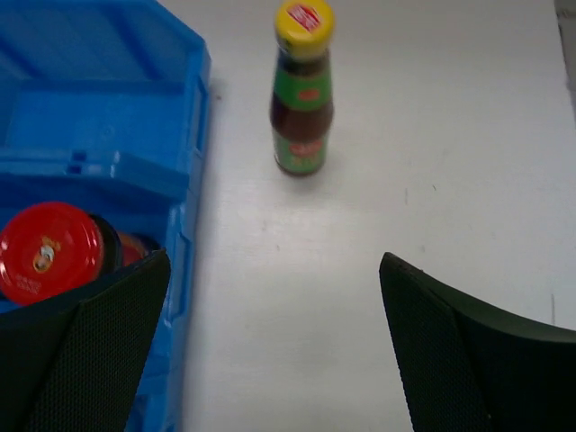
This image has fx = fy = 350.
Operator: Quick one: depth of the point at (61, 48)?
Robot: About 34.3 centimetres from the camera.
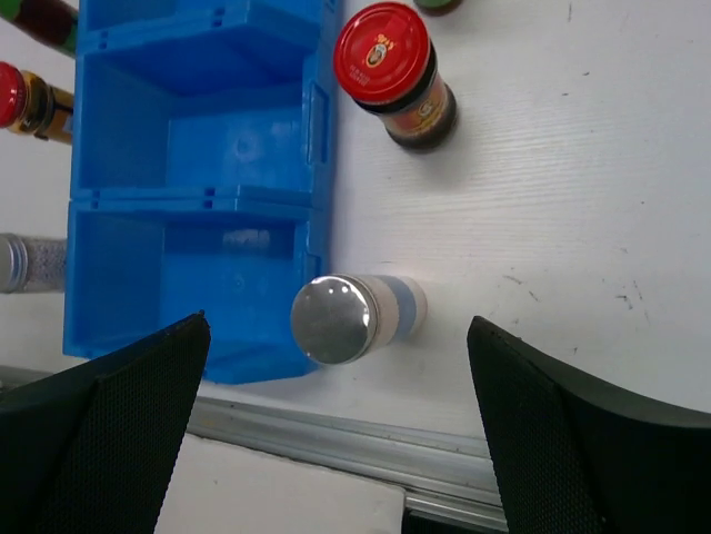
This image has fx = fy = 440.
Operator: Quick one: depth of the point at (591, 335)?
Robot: About 35.4 centimetres from the camera.
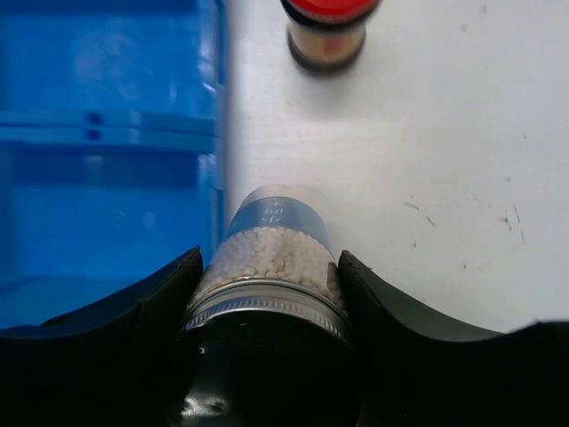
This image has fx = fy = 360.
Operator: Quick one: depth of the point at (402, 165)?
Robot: About 32.5 centimetres from the camera.
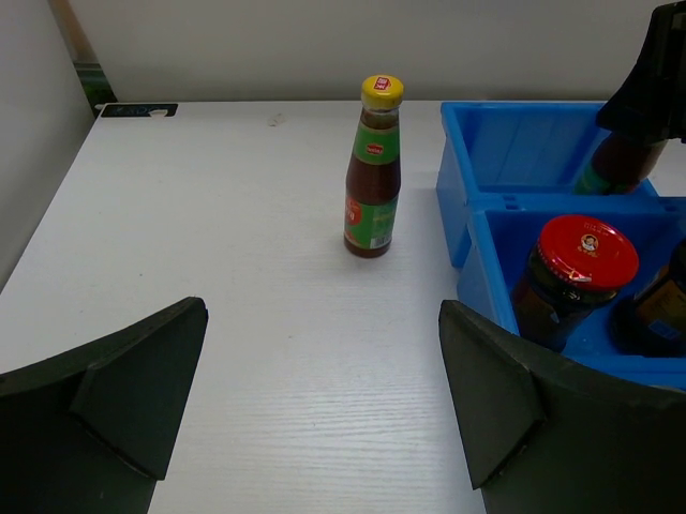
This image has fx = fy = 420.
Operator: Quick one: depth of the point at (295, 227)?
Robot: About 48.7 centimetres from the camera.
